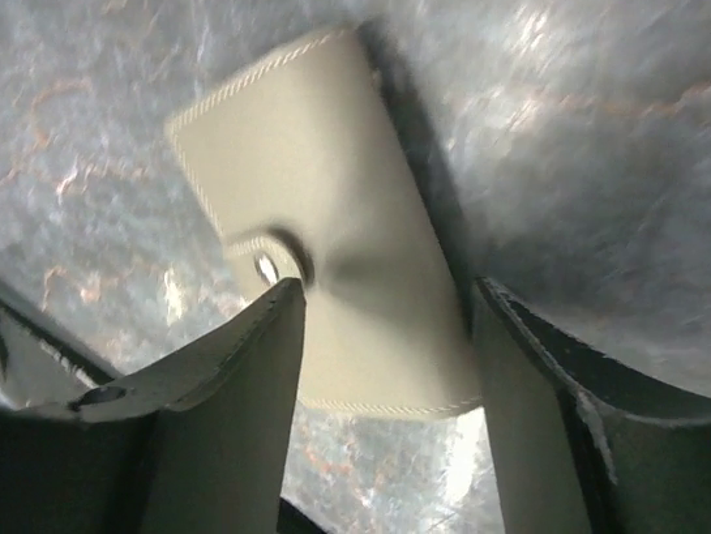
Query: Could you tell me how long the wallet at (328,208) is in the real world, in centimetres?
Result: Approximately 10.4 cm.
